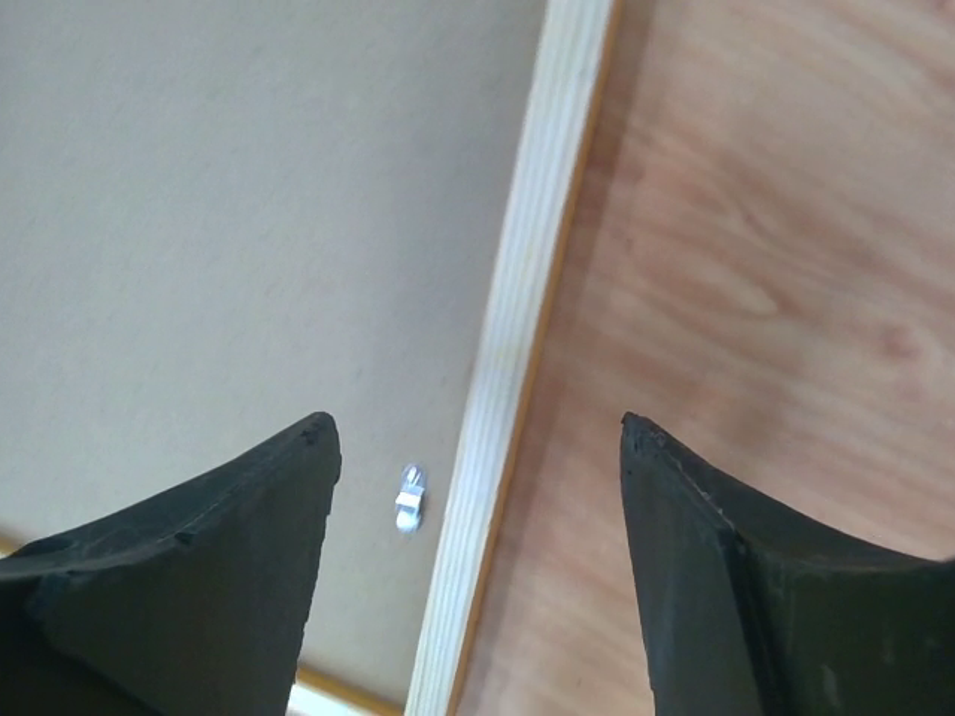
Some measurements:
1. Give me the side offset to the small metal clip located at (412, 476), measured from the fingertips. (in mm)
22 mm left
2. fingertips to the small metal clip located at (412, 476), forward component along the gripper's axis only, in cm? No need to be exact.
~2 cm
